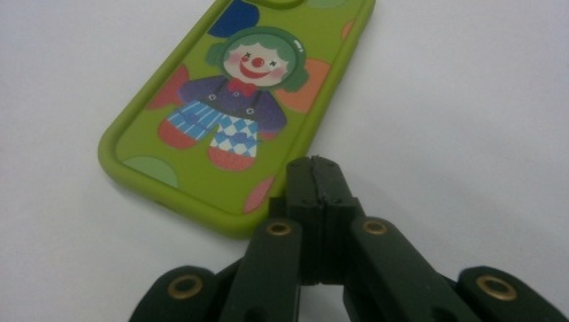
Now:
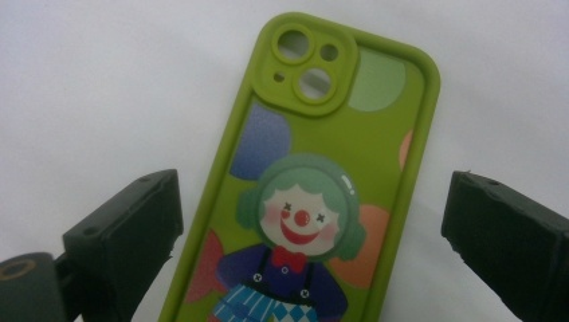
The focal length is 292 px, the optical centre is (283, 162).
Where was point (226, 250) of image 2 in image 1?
[191, 77]
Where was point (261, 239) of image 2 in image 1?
[221, 73]
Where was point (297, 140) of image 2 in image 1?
[263, 18]
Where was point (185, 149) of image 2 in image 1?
[179, 32]
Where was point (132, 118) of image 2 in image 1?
[145, 13]
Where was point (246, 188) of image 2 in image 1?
[217, 42]
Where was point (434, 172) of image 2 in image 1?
[374, 61]
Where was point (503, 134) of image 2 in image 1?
[432, 43]
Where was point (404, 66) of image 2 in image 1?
out of view
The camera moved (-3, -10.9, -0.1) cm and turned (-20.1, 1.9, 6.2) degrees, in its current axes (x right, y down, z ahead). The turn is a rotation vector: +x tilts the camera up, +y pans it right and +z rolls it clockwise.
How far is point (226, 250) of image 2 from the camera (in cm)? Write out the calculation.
Match in image 1: (191, 77)
Lens distortion: small
Corrected for the turn = (191, 77) rotated by (20.1, -1.9, -6.2) degrees = (145, -40)
Shift in y = -40 - 250 = -290 px
Pixels from centre = -40 - 162 = -202 px
Depth = (focal length × move down - pixels from centre × move ahead) / shift = (292 × (-10.9) - (-202) × (-0.1)) / (-290) = (-3182.8 - 20.2) / (-290) = -3203 / (-290) = 11.0 cm
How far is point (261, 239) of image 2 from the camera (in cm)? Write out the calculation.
Match in image 1: (221, 73)
Lens distortion: small
Corrected for the turn = (221, 73) rotated by (20.1, -1.9, -6.2) degrees = (180, -50)
Shift in y = -50 - 239 = -289 px
Pixels from centre = -50 - 162 = -212 px
Depth = (focal length × move down - pixels from centre × move ahead) / shift = (292 × (-10.9) - (-212) × (-0.1)) / (-289) = (-3182.8 - 21.2) / (-289) = -3204 / (-289) = 11.1 cm
